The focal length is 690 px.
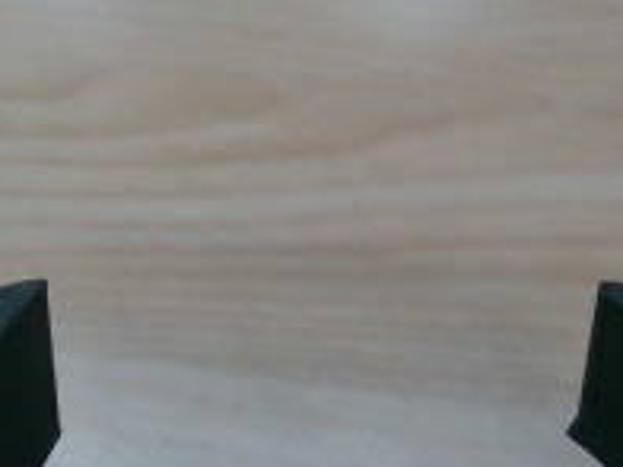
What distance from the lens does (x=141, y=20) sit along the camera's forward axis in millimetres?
205

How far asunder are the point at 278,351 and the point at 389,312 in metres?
0.025

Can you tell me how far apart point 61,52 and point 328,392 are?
127mm

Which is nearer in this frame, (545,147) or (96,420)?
(96,420)

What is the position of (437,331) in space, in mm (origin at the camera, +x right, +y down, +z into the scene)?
(25, 20, 141)

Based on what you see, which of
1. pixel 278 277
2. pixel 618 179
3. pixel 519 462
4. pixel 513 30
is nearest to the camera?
pixel 519 462

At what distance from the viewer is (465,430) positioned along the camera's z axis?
12.8cm

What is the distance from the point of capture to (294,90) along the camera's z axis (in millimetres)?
187

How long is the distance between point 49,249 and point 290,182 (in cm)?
5.8

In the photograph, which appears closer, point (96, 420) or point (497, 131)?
point (96, 420)

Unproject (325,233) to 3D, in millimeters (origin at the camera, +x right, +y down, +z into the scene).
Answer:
(3, 0, 156)

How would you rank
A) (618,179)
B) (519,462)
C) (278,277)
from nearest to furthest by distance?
(519,462) → (278,277) → (618,179)

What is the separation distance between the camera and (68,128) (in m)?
0.174

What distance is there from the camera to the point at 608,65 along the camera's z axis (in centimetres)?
19.8

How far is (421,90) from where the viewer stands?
189mm

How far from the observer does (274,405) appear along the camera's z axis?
0.424ft

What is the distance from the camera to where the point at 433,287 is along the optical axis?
14.8 centimetres

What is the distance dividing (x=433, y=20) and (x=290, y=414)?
0.132 metres

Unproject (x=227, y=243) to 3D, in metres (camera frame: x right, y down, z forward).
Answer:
(-0.019, 0.002, 0.153)

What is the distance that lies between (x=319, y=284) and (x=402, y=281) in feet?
0.058

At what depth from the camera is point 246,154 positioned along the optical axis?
17.1 cm

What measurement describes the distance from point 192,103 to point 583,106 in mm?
102

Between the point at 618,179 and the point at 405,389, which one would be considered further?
the point at 618,179
